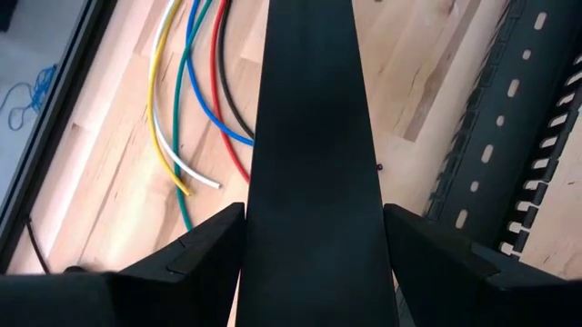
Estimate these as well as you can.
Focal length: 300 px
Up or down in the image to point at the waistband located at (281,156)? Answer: Not in frame.
Locate a flat black bar and estimate the distance from the camera (centimetres). Answer: (313,136), 11.3 cm
